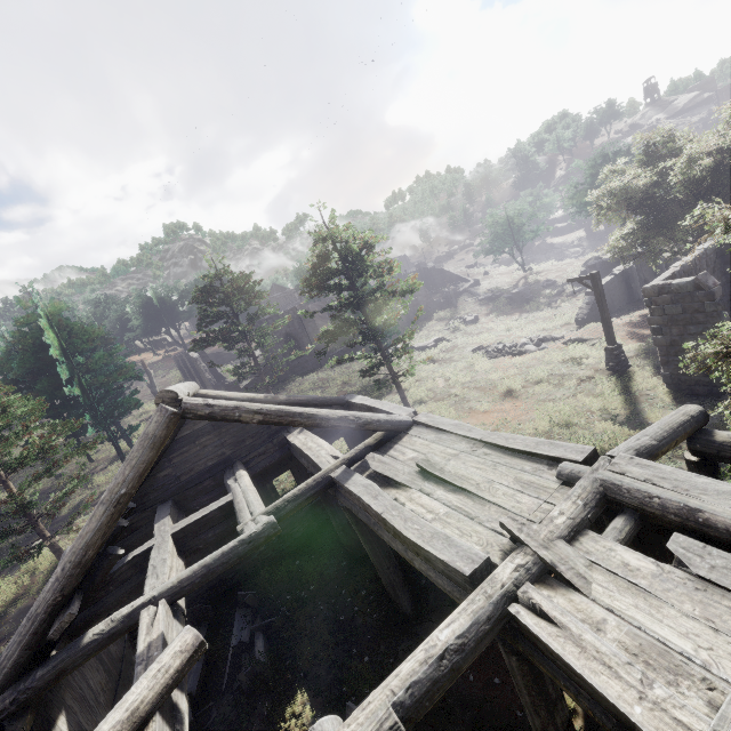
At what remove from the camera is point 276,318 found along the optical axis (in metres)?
34.9

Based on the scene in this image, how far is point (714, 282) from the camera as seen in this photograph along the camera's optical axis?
12172 millimetres

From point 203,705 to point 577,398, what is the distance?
54.3 feet

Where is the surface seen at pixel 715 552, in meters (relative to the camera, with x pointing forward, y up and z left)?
(3.70, -1.89, -3.55)

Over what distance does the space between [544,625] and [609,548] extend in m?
1.31

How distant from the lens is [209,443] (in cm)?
1138

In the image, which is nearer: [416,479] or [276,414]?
[416,479]

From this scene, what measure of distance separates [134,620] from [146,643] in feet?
3.68

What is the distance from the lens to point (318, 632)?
9656 millimetres

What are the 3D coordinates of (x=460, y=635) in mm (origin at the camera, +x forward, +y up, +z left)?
(3793, -2803, -990)

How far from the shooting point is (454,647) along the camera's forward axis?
12.3ft

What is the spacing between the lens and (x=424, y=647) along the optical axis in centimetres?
377

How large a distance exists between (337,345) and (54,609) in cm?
3683

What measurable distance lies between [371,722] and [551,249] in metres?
88.4

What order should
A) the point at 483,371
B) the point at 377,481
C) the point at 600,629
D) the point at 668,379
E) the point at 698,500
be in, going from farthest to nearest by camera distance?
the point at 483,371
the point at 668,379
the point at 377,481
the point at 698,500
the point at 600,629

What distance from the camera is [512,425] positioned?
15180 mm

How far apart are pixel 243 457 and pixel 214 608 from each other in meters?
4.57

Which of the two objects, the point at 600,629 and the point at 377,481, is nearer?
the point at 600,629

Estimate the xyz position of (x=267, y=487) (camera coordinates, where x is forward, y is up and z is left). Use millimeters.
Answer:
(12164, -4048, 3250)

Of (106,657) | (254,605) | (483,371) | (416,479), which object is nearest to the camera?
(416,479)

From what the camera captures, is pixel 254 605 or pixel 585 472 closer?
pixel 585 472

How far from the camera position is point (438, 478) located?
661cm

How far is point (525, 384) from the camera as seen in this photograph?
62.0 feet
